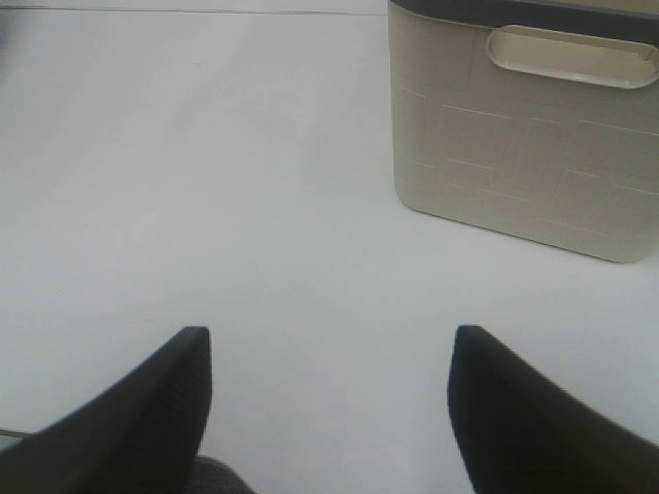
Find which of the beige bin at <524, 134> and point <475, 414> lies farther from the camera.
the beige bin at <524, 134>

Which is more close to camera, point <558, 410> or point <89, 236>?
point <558, 410>

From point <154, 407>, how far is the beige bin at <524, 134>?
12.4 in

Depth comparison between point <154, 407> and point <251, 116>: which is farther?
point <251, 116>

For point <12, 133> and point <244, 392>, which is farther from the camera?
point <12, 133>

